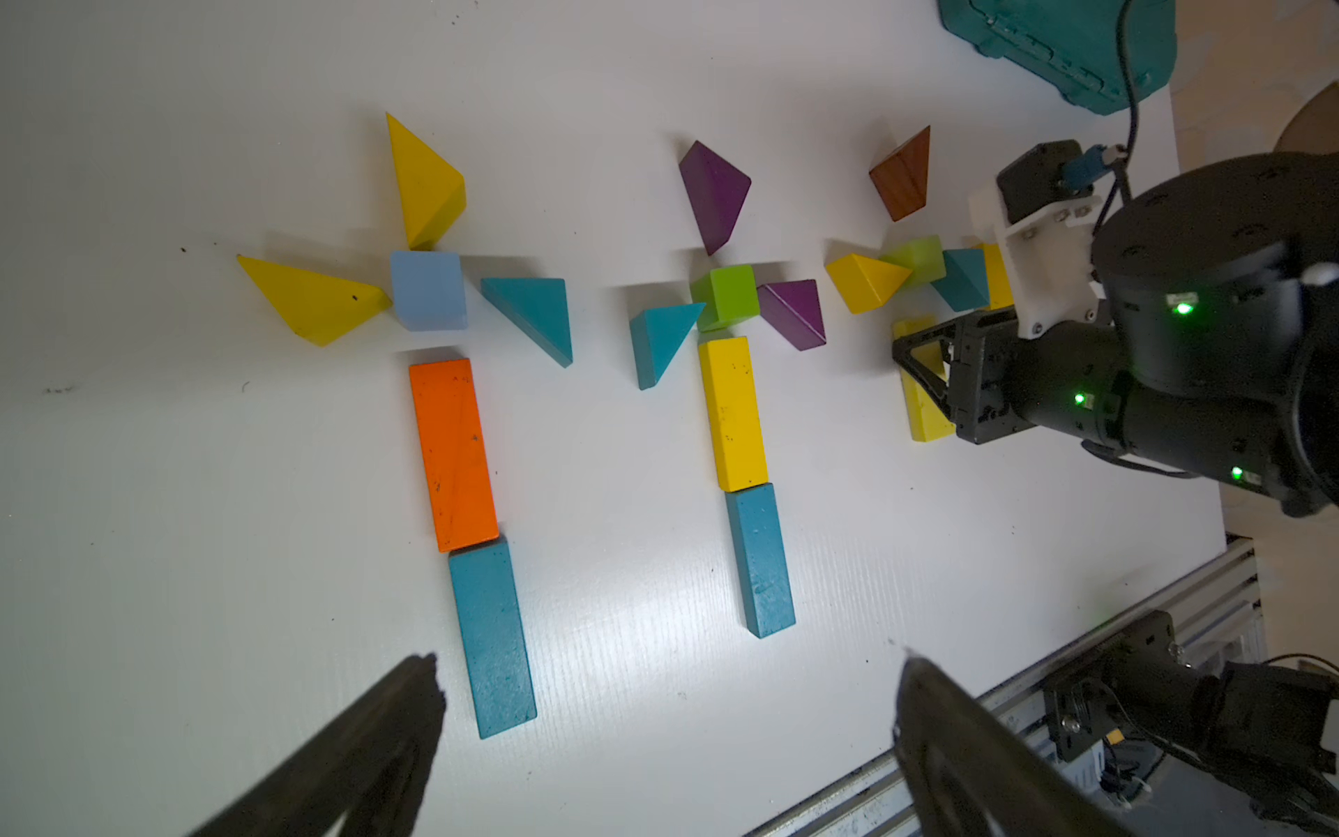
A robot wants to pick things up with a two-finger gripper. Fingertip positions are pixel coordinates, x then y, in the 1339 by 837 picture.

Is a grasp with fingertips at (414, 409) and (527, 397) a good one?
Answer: No

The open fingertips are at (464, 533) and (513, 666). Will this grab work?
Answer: No

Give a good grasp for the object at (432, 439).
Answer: [[420, 560], [526, 529]]

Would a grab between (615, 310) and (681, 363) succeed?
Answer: Yes

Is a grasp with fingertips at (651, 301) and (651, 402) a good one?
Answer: Yes

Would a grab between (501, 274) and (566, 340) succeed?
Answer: No

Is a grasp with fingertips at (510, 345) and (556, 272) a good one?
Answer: Yes

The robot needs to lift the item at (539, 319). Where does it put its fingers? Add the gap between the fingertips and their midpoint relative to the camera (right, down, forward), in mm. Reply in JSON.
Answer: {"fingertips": [[510, 347], [569, 278]], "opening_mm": 50, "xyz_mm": [-71, -54, 260]}

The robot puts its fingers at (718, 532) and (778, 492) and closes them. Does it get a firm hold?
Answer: Yes

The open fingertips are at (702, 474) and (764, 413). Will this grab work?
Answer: Yes

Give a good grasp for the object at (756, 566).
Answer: [[706, 497], [776, 475]]

